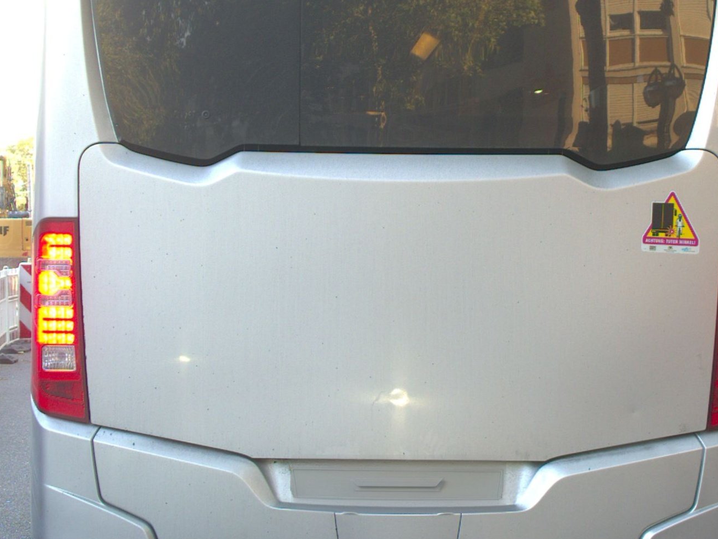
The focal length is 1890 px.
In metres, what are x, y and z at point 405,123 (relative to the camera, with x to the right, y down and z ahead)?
(0.15, -0.48, 6.23)

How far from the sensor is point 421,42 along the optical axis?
629cm

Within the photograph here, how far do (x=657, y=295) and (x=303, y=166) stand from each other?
1.25 metres

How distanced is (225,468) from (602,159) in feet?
5.27

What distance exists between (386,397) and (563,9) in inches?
55.2

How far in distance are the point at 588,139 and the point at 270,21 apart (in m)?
1.13

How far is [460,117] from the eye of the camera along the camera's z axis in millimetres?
6284

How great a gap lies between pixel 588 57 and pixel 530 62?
0.65 feet

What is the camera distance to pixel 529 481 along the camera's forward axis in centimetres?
632

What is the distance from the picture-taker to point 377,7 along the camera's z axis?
246 inches

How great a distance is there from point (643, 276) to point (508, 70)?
817mm

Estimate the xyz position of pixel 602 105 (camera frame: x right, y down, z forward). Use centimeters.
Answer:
(81, -54, 630)

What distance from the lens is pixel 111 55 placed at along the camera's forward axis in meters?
6.31

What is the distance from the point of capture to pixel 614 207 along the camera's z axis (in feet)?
20.6

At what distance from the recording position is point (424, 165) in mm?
6351

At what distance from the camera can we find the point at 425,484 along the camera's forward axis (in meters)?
6.29

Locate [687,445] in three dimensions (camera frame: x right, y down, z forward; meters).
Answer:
(1.10, 0.58, 6.35)

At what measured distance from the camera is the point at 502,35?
6.31 meters
